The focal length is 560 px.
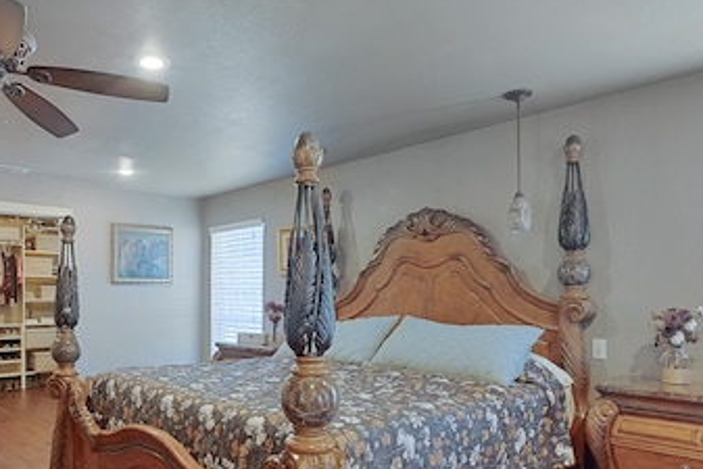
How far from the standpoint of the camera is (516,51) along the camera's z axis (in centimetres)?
281

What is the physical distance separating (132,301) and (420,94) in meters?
3.79

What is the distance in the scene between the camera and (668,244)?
10.7 ft

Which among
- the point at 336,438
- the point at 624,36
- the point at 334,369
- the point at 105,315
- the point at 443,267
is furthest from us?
the point at 105,315

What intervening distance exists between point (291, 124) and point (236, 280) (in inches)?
102

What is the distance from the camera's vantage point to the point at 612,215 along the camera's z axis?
3.46 meters

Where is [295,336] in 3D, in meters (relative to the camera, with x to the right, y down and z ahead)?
(-0.18, 0.31, 1.66)

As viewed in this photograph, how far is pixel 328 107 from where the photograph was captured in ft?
11.3

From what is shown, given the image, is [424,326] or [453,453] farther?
[424,326]

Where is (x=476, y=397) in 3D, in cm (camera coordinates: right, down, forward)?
(54, 75, 259)

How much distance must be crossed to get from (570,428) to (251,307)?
334cm

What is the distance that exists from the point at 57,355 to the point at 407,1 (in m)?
2.40

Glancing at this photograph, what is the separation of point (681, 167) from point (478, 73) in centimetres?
116

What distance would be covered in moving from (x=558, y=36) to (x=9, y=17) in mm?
2193

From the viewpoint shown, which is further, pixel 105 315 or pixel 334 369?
pixel 105 315

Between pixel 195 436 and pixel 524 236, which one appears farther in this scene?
pixel 524 236

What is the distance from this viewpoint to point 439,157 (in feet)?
14.0

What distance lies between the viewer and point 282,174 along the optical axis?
517cm

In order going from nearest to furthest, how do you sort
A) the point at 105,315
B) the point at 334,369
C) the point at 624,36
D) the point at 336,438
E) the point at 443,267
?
the point at 336,438 → the point at 624,36 → the point at 334,369 → the point at 443,267 → the point at 105,315

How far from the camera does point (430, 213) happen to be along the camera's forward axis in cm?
416

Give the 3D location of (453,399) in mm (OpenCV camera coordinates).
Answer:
(433, 741, 2517)

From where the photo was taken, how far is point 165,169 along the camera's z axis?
15.6 ft

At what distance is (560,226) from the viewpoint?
3.44 metres
